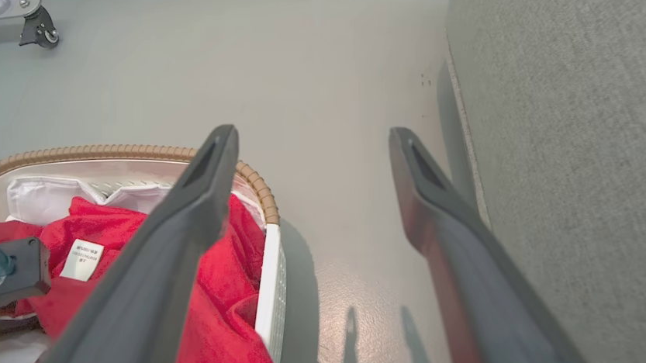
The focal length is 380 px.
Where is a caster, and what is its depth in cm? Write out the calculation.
Position in the image: (39, 32)
Edge pixels: (39, 45), (43, 7)
Size in pixels = sqrt((43 - 39)^2 + (45 - 7)^2) = 38 px
Physical size: about 6.8 cm
Distance from the camera = focal length * physical size / size in pixels = 380 * 6.8 / 38 = 68.0 cm
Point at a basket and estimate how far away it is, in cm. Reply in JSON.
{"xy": [111, 167], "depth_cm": 35.2}
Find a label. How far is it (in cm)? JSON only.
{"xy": [87, 251], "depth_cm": 32.7}
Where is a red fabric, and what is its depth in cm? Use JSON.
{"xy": [225, 357], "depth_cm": 21.3}
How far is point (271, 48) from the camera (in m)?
0.594
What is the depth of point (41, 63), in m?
0.664
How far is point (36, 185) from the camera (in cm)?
36.2
